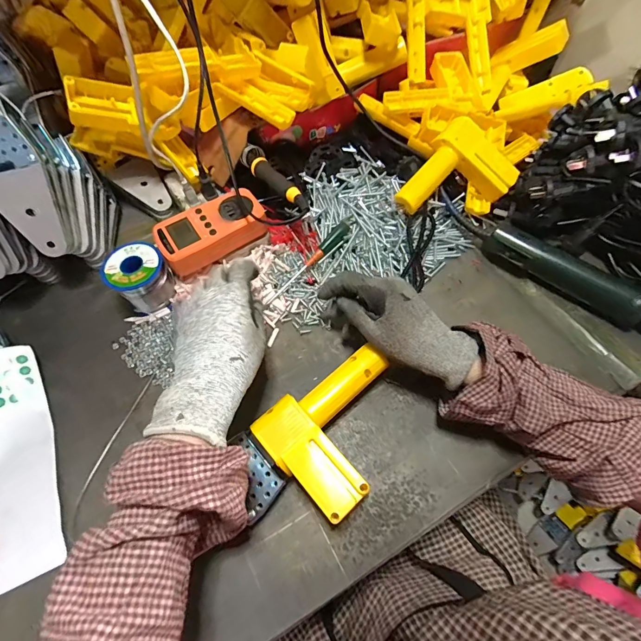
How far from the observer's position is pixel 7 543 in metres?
0.327

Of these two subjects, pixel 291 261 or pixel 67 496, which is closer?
pixel 67 496

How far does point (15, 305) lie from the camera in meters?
0.455

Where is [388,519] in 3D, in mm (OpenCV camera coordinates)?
(63, 182, 332)

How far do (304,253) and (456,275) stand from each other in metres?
0.195

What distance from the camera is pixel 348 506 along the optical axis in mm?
295

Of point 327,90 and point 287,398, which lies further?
point 327,90

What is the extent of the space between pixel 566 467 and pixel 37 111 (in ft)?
2.220

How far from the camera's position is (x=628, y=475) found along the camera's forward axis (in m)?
0.292

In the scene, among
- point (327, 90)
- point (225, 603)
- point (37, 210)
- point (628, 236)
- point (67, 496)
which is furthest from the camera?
point (327, 90)

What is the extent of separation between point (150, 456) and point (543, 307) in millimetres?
441

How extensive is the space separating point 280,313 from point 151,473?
244 mm

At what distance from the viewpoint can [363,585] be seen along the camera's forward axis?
0.427 m

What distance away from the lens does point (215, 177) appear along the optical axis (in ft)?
1.633

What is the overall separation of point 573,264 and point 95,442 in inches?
22.08

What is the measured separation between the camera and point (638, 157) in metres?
0.365

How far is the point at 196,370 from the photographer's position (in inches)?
11.07

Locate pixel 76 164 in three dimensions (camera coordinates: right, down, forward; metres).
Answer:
(-0.297, -0.190, 0.443)

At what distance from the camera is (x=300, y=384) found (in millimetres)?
402

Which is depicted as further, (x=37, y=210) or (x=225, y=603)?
(x=37, y=210)

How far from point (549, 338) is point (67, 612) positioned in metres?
0.483

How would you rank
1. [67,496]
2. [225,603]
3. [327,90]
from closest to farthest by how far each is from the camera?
[225,603] → [67,496] → [327,90]

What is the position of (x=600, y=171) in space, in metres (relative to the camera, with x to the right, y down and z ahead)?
(0.308, -0.163, 0.399)
